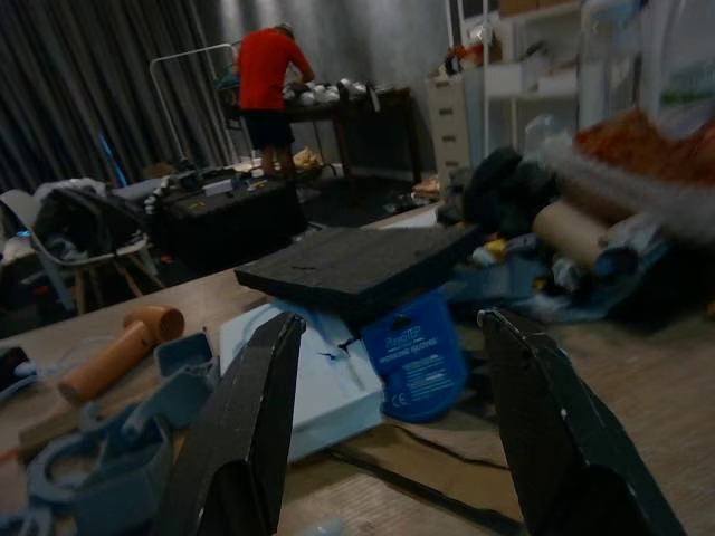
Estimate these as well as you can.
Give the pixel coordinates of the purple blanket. not in this picture
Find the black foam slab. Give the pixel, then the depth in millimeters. (358,265), 437 mm
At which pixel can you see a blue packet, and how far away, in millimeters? (416,359), 336 mm
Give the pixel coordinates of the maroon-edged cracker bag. not found
